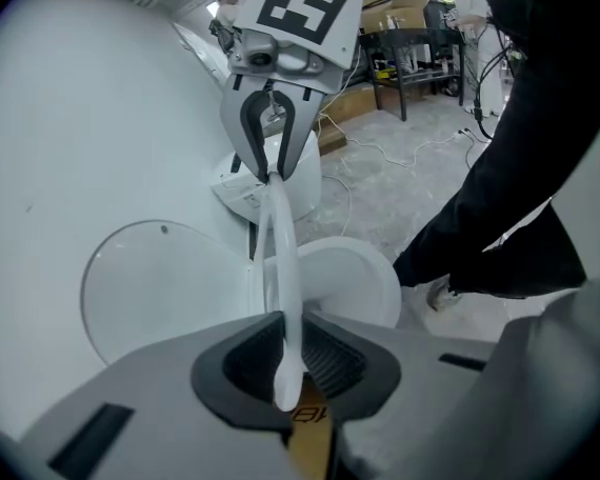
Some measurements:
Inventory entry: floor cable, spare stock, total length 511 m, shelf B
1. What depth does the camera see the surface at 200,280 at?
32.0 cm or so.
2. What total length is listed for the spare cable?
511 m
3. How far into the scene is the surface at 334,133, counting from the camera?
I'd estimate 127.0 cm.
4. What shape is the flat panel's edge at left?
Round
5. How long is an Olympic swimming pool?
50 metres
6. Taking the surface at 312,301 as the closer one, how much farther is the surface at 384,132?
Something like 56.4 cm.
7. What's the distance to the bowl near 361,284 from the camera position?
47.2 cm.
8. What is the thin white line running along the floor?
Cable
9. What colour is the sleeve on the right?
Black
